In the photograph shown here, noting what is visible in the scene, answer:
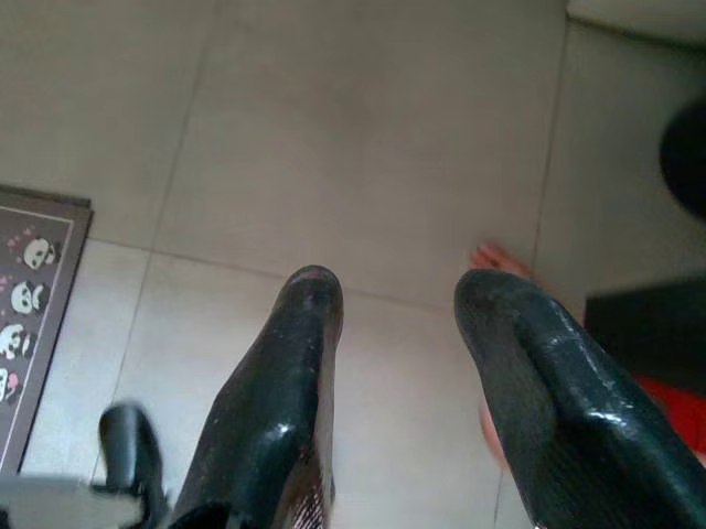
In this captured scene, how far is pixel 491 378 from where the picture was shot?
82 millimetres

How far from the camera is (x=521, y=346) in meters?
0.07

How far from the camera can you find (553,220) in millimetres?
730

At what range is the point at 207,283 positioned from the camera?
668mm

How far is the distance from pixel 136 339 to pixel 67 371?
4.27 inches

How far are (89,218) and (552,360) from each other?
29.78 inches

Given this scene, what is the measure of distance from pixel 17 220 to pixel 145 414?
356 mm

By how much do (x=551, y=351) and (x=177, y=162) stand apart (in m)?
0.72

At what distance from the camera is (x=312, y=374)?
0.06 meters

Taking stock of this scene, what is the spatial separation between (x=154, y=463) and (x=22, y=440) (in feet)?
0.66

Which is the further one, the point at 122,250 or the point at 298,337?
the point at 122,250

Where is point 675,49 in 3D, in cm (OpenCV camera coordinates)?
(62.7, -41.2, 87.0)

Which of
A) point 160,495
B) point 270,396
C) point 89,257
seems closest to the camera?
point 270,396

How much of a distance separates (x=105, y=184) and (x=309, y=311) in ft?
2.40

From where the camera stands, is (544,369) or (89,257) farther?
(89,257)

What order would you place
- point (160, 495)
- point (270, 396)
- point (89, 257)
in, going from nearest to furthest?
point (270, 396)
point (160, 495)
point (89, 257)

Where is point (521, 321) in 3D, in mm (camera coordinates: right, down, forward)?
(26, 10, 70)

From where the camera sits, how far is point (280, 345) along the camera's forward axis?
6.6 cm

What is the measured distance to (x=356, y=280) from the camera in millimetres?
672

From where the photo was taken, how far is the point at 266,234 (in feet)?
2.23

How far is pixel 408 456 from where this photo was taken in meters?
0.64

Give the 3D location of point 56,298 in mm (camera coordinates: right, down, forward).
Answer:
(-443, 57, 661)
